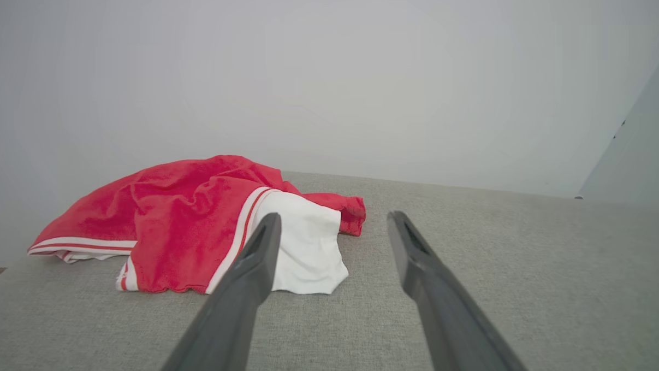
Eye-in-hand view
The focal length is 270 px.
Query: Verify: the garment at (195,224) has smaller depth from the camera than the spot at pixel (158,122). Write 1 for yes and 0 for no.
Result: 1
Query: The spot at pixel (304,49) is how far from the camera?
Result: 0.484 m
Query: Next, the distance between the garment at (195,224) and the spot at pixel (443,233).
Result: 0.287 m
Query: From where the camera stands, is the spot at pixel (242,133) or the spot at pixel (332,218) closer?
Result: The spot at pixel (332,218)
